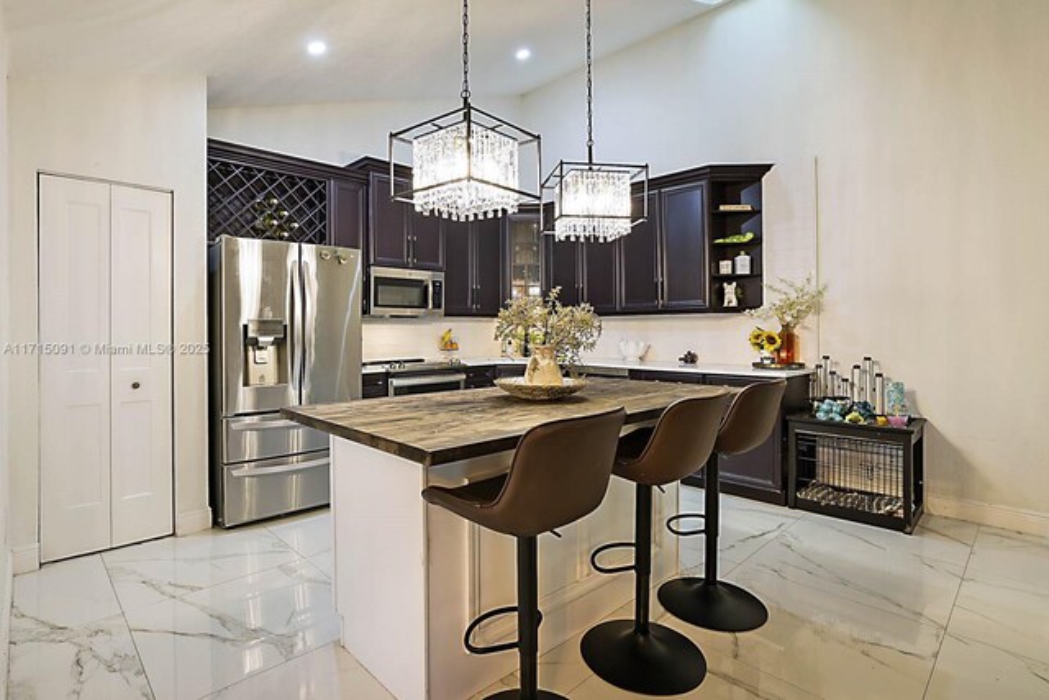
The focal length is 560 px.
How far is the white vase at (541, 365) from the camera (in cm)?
246.9
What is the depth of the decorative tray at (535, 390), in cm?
243.4
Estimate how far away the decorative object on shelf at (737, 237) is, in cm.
454.3
